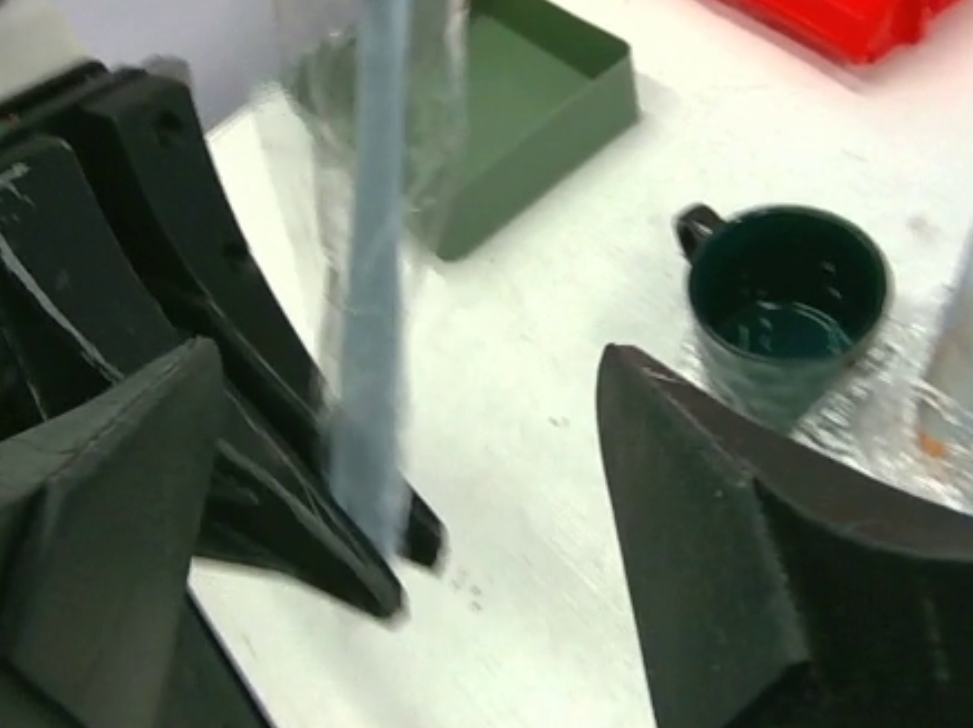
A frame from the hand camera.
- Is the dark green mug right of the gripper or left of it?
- right
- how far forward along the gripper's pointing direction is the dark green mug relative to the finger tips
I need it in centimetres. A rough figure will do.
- 20 centimeters
